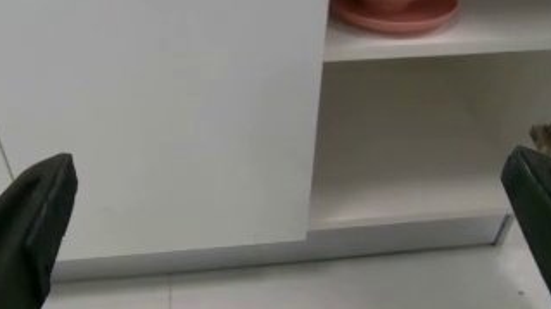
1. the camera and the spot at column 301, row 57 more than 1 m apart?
no
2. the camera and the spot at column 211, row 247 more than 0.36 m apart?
yes
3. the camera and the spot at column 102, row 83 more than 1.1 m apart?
no
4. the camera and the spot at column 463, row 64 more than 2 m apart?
no
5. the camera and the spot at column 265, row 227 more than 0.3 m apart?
yes
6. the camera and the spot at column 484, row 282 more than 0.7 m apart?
yes
